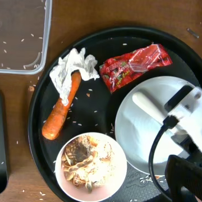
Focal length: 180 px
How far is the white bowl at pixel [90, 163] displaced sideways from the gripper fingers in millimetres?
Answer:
right: 19mm
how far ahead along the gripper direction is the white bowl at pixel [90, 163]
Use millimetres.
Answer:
171mm
